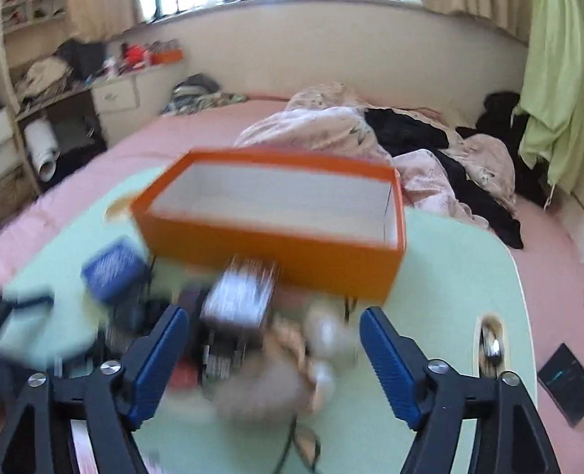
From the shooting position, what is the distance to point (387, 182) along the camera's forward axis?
28.4cm

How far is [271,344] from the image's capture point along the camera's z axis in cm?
17.3

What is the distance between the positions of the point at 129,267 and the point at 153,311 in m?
0.074

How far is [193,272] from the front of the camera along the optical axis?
253mm

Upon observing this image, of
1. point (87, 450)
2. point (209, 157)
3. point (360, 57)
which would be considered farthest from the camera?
point (360, 57)

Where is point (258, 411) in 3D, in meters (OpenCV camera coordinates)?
(-0.018, 0.102, 0.141)

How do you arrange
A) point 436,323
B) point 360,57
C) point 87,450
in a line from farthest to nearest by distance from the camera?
point 360,57 → point 436,323 → point 87,450

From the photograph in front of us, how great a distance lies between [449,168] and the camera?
0.596 meters

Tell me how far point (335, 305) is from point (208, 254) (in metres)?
0.118

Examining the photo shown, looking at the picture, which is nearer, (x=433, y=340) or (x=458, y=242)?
(x=433, y=340)

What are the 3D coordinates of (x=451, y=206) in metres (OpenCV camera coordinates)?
(0.302, -0.060, 0.467)

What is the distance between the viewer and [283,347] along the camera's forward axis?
0.174 meters

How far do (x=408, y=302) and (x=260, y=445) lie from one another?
0.540ft

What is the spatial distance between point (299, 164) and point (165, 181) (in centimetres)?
14.7

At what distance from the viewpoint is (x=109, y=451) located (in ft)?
0.124

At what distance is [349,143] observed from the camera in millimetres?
572

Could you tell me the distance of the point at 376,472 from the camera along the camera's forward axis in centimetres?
12.5

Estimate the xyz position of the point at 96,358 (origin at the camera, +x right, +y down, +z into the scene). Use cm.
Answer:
(-15.0, 9.4, 16.2)

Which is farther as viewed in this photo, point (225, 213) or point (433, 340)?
point (225, 213)

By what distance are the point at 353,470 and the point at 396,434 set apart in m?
0.038

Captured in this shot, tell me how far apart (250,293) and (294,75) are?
1277 millimetres

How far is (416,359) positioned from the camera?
76mm

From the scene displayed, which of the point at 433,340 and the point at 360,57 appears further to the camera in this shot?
the point at 360,57
